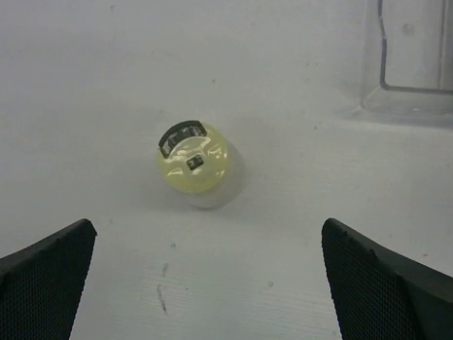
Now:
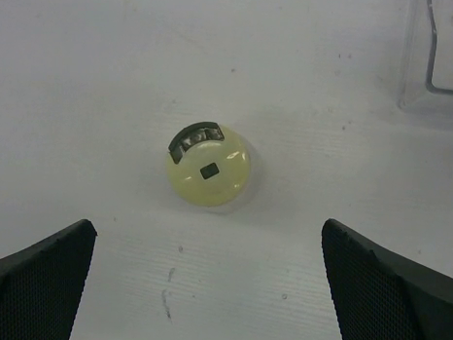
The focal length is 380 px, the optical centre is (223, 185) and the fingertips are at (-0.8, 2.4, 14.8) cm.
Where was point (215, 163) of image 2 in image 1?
[200, 155]
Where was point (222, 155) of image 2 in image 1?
[205, 149]
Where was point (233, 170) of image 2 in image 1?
[217, 162]
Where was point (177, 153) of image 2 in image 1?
[166, 148]
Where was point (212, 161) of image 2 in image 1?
[197, 153]
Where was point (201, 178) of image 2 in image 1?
[188, 169]
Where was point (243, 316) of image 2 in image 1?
[234, 306]
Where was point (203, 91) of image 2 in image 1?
[187, 99]
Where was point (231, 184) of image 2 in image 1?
[215, 173]
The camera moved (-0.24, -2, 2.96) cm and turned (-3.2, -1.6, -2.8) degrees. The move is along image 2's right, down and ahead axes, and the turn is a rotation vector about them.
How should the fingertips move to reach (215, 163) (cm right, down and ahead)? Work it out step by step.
Same point in image 1: (200, 155)
Lens distortion: small
Corrected for the turn = (200, 155) rotated by (3.2, 1.6, 2.8) degrees = (213, 133)
Parallax in y = 133 − 163 = -30 px
Pixels from centre = 133 − 185 = -52 px
Depth = (focal length × move down − pixels from centre × move ahead) ÷ parallax = (380 × (-2) − (-52) × 2.96) ÷ (-30) = (-760 − (-153.92)) ÷ (-30) = -606.08 ÷ (-30) = 20.2 cm
Right of the camera = (x − centre x) × depth ÷ focal length = (215 − 223) × 20.2 ÷ 380 = -0.4 cm
Down from the camera = (y − centre y) × depth ÷ focal length = (163 − 185) × 20.2 ÷ 380 = -1.2 cm
Offset = (right, down, depth) − fingertips = (-0.4, -1.2, 20.2) − (-0.8, 2.4, 14.8) = (0.4, -3.6, 5.4) cm
Between the fingers? no
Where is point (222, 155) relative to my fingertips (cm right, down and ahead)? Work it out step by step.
Same point in image 1: (205, 149)
Lens distortion: small
Corrected for the turn = (205, 149) rotated by (3.2, 1.6, 2.8) degrees = (218, 127)
Parallax in y = 127 − 155 = -28 px
Pixels from centre = 127 − 185 = -58 px
Depth = (focal length × move down − pixels from centre × move ahead) ÷ parallax = (380 × (-2) − (-58) × 2.96) ÷ (-28) = (-760 − (-171.68)) ÷ (-28) = -588.32 ÷ (-28) = 21.0 cm
Right of the camera = (x − centre x) × depth ÷ focal length = (222 − 223) × 21.0 ÷ 380 = -0.1 cm
Down from the camera = (y − centre y) × depth ÷ focal length = (155 − 185) × 21.0 ÷ 380 = -1.7 cm
Offset = (right, down, depth) − fingertips = (-0.1, -1.7, 21.0) − (-0.8, 2.4, 14.8) = (0.7, -4.1, 6.2) cm
Between the fingers? no
